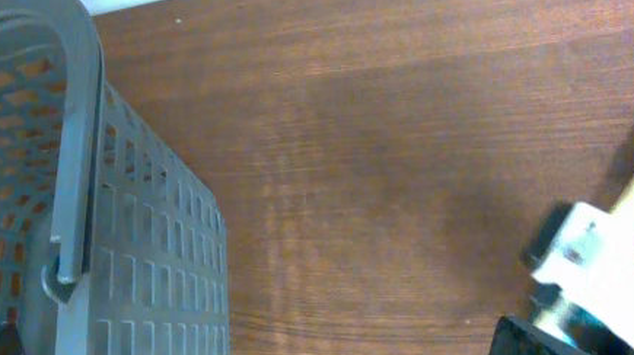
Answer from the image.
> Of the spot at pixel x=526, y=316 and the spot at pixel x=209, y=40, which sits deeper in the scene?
spot at pixel x=209, y=40
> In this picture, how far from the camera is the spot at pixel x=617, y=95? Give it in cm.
44.0
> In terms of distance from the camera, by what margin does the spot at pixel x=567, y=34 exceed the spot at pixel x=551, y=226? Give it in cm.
17.2
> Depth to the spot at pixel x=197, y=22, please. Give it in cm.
58.5
